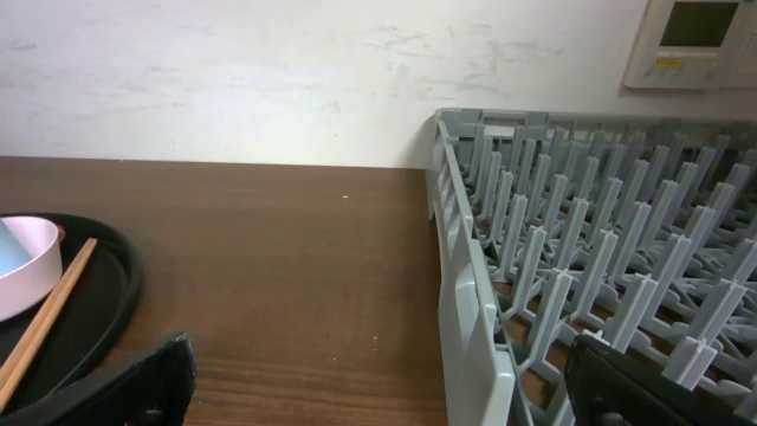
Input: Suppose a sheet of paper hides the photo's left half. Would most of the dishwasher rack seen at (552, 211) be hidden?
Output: No.
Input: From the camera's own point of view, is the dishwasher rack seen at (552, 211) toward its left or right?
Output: Right.
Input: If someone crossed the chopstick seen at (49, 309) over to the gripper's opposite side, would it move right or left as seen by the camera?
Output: Right.
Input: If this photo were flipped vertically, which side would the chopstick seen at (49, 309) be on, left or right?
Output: Left.
